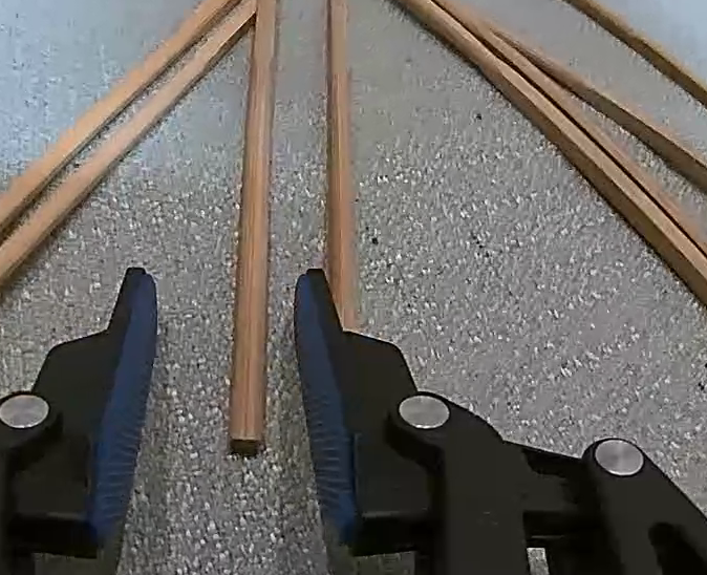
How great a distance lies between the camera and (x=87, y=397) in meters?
0.085

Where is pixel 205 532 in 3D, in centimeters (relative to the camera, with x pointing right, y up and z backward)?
(-2.4, -4.4, -10.7)

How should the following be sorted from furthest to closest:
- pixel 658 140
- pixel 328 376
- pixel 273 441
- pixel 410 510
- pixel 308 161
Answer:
pixel 658 140
pixel 308 161
pixel 273 441
pixel 328 376
pixel 410 510

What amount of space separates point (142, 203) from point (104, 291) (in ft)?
0.090

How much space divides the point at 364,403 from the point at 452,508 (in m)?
0.023

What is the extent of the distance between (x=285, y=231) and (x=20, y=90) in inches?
3.60

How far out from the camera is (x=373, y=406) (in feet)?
0.297

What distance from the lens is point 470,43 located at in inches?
8.13

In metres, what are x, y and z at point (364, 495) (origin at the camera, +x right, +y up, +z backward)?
(0.002, -0.025, -0.076)

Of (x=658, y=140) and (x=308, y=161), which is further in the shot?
(x=658, y=140)

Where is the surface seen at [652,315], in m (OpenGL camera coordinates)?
(0.077, -0.011, -0.155)

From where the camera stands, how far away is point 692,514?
0.071 meters

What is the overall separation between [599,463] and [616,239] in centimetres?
10.4

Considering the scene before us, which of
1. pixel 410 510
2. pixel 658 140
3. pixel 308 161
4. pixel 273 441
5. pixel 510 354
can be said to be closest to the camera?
pixel 410 510

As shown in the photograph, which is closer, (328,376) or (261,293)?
(328,376)

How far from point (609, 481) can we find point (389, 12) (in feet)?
0.634

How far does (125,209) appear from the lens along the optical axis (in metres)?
0.145

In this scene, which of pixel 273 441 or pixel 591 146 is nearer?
pixel 273 441

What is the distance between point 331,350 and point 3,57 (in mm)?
149

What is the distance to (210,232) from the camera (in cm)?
14.6

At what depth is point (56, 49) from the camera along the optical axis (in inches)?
6.99

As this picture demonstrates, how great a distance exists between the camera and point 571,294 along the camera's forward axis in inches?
6.08

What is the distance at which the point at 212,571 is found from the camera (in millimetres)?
103
